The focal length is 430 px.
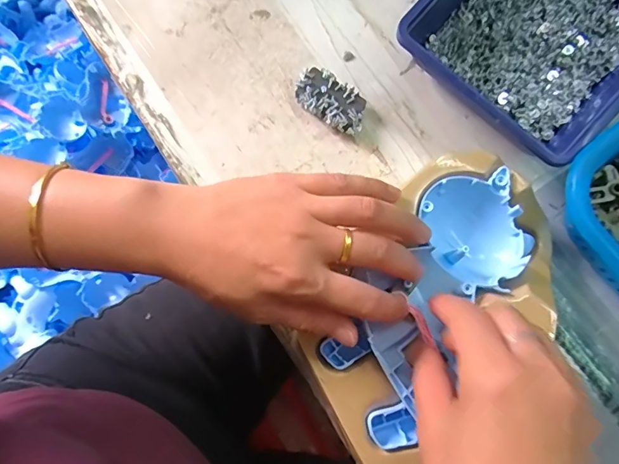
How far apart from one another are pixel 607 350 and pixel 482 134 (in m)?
0.178

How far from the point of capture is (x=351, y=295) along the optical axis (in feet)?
0.745

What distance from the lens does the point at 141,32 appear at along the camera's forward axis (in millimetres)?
345

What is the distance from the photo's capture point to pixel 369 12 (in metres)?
0.354

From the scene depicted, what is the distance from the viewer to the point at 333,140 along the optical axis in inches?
13.02

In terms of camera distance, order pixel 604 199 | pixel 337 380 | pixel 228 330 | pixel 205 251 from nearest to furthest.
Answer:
pixel 205 251
pixel 337 380
pixel 604 199
pixel 228 330

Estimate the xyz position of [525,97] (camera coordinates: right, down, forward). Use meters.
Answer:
(0.156, -0.097, 0.314)

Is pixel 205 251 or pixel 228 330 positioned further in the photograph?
pixel 228 330

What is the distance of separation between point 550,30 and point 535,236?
15.4 cm

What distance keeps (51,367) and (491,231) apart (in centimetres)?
38.4

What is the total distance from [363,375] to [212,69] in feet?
0.828

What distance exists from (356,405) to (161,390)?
0.687ft

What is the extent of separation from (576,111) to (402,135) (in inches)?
4.76

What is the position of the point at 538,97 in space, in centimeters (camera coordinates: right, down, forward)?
(16.5, -9.7, 31.4)

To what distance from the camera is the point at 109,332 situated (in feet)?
1.338

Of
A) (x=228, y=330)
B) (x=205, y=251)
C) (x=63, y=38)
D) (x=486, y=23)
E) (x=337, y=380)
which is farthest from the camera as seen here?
(x=63, y=38)

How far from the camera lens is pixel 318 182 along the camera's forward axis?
0.244 m

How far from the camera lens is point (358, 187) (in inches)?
9.73

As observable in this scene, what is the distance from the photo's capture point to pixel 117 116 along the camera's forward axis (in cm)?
68.4

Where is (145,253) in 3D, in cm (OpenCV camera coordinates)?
(-8.7, 1.1, 23.1)

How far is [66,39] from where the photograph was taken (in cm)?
83.8

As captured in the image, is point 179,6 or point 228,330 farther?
point 228,330

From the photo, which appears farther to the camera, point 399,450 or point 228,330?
point 228,330
